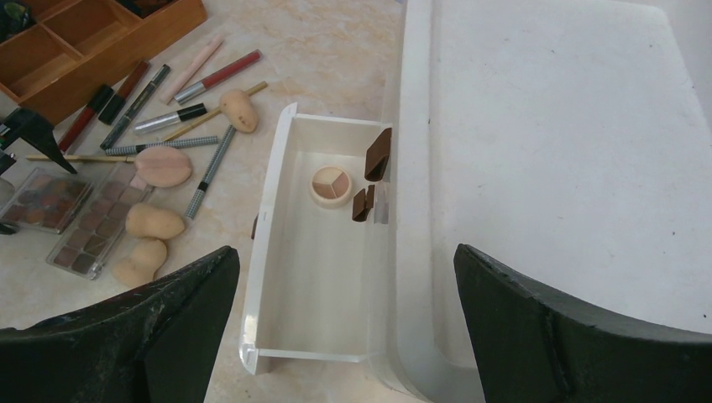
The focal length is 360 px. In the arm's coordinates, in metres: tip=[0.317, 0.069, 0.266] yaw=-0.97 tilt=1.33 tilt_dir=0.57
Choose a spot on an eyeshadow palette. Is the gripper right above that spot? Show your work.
Eyeshadow palette: at (82, 249)
Going straight down, the gripper lands at: (326, 331)
Offset right in the image ≈ -0.263 m
Offset up in the image ≈ 0.080 m
Image right, in the arm's axes = (cos(yaw), sin(yaw)) = (cos(-0.97), sin(-0.97)) = (0.565, -0.825)
Image up, in the arm's axes = (-sin(yaw), cos(yaw)) = (0.825, 0.565)
Move = offset right × image right + offset up × image up = -0.263 × (0.565, -0.825) + 0.080 × (0.825, 0.565) = (-0.083, 0.262) m
Target = tip + move = (0.317, 0.069) + (-0.083, 0.262) = (0.234, 0.331) m
Distance to move = √((-0.083)² + 0.262²) = 0.275 m
Lined up (within 0.02 m)? 0.275 ≥ 0.02, so no
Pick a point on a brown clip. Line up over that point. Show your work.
Brown clip: at (379, 150)
Going straight down, the gripper lands at: (326, 331)
Offset right in the image ≈ 0.023 m
Offset up in the image ≈ 0.083 m
Image right, in the arm's axes = (cos(yaw), sin(yaw)) = (cos(-0.97), sin(-0.97)) = (0.565, -0.825)
Image up, in the arm's axes = (-sin(yaw), cos(yaw)) = (0.825, 0.565)
Move = offset right × image right + offset up × image up = 0.023 × (0.565, -0.825) + 0.083 × (0.825, 0.565) = (0.081, 0.028) m
Target = tip + move = (0.317, 0.069) + (0.081, 0.028) = (0.398, 0.097) m
Distance to move = √(0.081² + 0.028²) = 0.086 m
Lined up before moving (within 0.02 m)? 0.086 ≥ 0.02, so no
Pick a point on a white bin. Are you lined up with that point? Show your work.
White bin: at (547, 108)
Going straight down, the gripper lands at: (326, 331)
Offset right in the image ≈ 0.115 m
Offset up in the image ≈ 0.092 m
Image right, in the arm's axes = (cos(yaw), sin(yaw)) = (cos(-0.97), sin(-0.97)) = (0.565, -0.825)
Image up, in the arm's axes = (-sin(yaw), cos(yaw)) = (0.825, 0.565)
Move = offset right × image right + offset up × image up = 0.115 × (0.565, -0.825) + 0.092 × (0.825, 0.565) = (0.141, -0.043) m
Target = tip + move = (0.317, 0.069) + (0.141, -0.043) = (0.458, 0.026) m
Distance to move = √(0.141² + (-0.043)²) = 0.147 m
Lined up (within 0.02 m)? 0.147 ≥ 0.02, so no
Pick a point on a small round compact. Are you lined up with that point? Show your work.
Small round compact: at (330, 186)
Going straight down, the gripper lands at: (326, 331)
Offset right in the image ≈ -0.002 m
Offset up in the image ≈ 0.154 m
Image right, in the arm's axes = (cos(yaw), sin(yaw)) = (cos(-0.97), sin(-0.97)) = (0.565, -0.825)
Image up, in the arm's axes = (-sin(yaw), cos(yaw)) = (0.825, 0.565)
Move = offset right × image right + offset up × image up = -0.002 × (0.565, -0.825) + 0.154 × (0.825, 0.565) = (0.126, 0.089) m
Target = tip + move = (0.317, 0.069) + (0.126, 0.089) = (0.443, 0.158) m
Distance to move = √(0.126² + 0.089²) = 0.154 m
Lined up (within 0.02 m)? 0.154 ≥ 0.02, so no
